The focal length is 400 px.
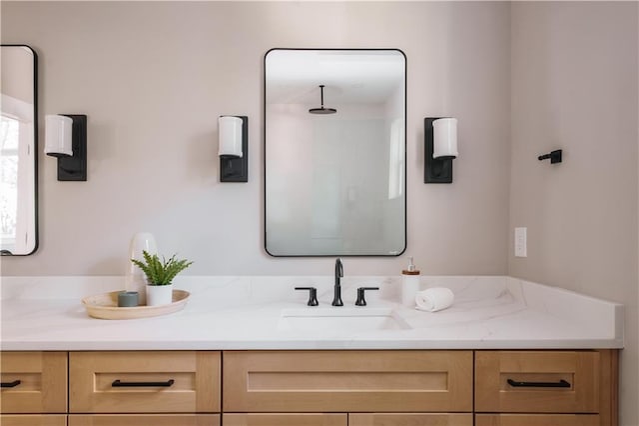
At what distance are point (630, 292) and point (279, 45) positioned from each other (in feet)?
5.35

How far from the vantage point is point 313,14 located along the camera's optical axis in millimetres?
1849

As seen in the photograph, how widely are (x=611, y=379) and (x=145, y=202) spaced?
1868 millimetres

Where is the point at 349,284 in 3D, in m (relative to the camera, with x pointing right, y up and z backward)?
(0.14, -0.33, -1.83)

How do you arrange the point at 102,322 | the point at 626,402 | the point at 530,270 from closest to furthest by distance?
the point at 626,402, the point at 102,322, the point at 530,270

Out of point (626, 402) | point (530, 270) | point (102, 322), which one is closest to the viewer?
point (626, 402)

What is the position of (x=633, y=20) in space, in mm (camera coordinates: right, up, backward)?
(909, 556, -1160)

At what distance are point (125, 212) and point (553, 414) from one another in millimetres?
1815

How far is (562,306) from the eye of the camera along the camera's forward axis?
4.68 ft

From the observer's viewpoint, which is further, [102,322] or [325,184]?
[325,184]

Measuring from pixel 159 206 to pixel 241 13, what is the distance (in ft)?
3.16

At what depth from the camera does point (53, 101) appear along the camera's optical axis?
1824mm

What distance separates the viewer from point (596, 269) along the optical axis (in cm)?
130

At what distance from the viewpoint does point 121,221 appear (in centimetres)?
183

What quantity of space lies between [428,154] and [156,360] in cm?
138

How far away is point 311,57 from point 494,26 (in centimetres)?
87

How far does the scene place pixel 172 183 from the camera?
1.83m

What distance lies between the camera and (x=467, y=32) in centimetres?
186

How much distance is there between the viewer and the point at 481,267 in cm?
186

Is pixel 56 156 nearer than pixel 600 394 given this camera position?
No

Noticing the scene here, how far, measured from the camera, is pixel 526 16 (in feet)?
5.67

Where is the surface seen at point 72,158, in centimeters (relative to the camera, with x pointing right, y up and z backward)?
(-111, 24, -179)

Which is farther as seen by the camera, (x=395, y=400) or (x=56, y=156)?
(x=56, y=156)
